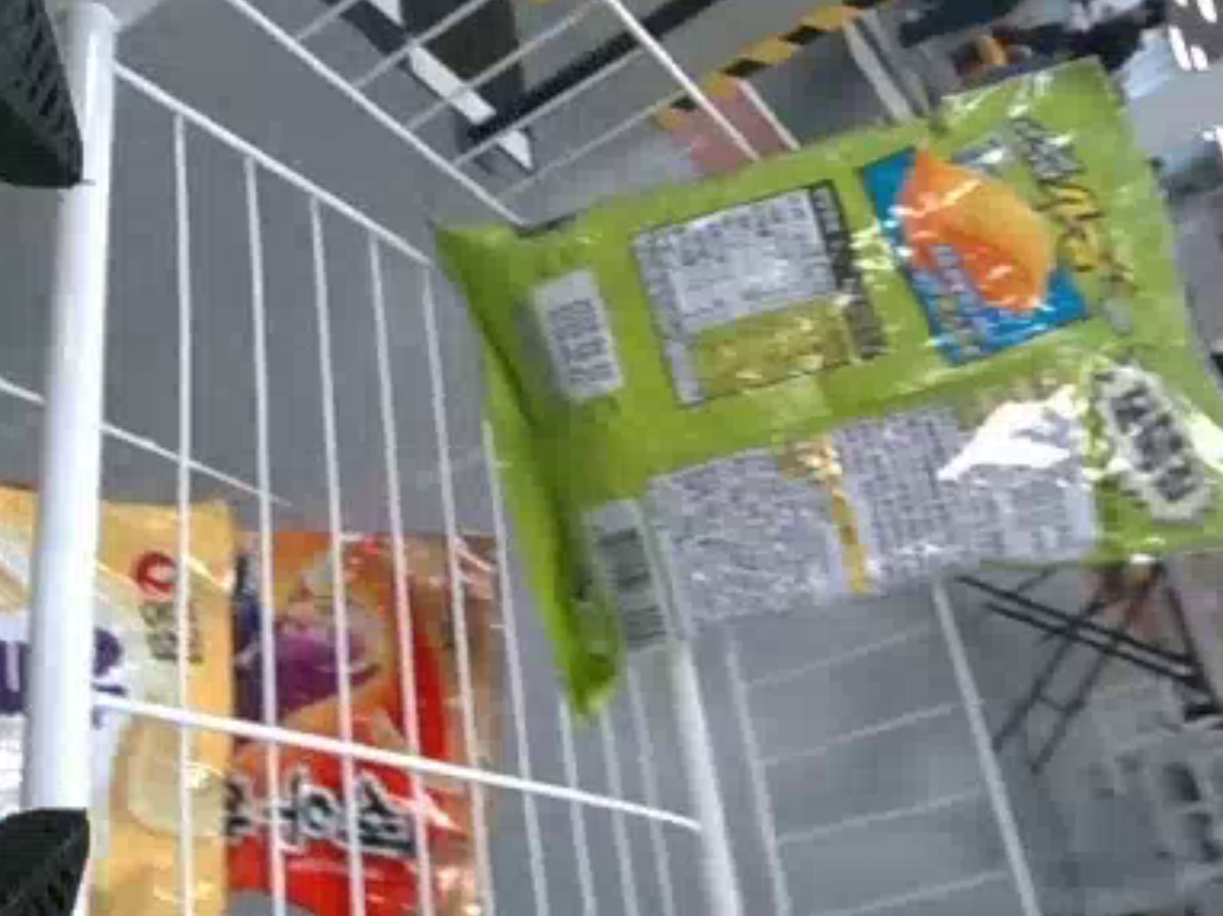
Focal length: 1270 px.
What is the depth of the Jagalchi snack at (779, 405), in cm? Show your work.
Physical size ≈ 22.2 cm
Edges: (505, 479), (1182, 298)
Size in pixels = √((1182 − 505)² + (479 − 298)²) = 701 px
Distance from the camera = focal length × physical size ÷ size in pixels = 1270 × 22.2 ÷ 701 = 40.2 cm
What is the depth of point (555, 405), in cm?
38.7
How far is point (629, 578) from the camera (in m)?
0.377
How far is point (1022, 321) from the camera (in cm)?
37.8
